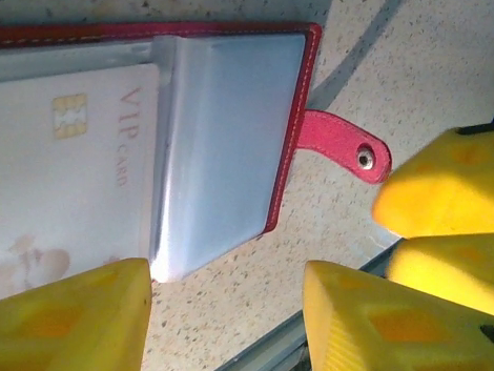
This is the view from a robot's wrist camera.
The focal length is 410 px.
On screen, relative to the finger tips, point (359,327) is lower.
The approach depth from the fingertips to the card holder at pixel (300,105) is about 98 mm.
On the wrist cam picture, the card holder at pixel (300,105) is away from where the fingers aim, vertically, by 1 mm up.
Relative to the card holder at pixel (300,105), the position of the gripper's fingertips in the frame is lower.
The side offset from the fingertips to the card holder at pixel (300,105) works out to 32 mm right.
